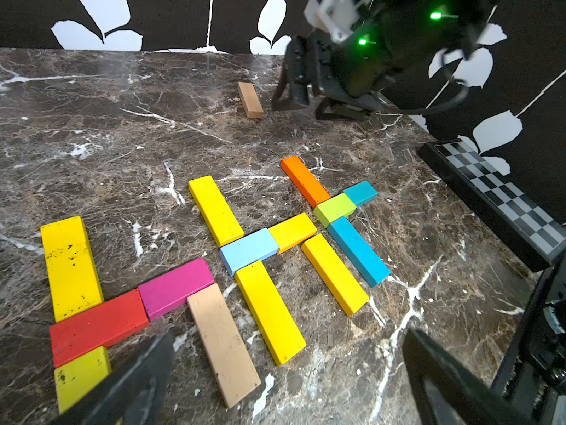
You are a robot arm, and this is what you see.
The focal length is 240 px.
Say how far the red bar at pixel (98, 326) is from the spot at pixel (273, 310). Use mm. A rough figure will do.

approximately 142 millimeters

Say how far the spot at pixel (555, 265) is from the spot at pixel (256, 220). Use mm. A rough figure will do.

approximately 530 millimeters

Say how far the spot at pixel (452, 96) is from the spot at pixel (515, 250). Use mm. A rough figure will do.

approximately 395 millimeters

